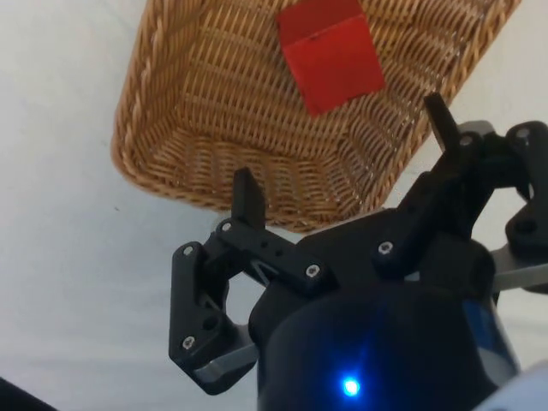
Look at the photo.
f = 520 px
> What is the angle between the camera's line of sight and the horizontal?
48 degrees
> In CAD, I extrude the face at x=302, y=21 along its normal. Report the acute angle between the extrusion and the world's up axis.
89 degrees
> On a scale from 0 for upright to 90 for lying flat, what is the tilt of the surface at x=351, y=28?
86 degrees
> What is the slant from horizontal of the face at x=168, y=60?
66 degrees
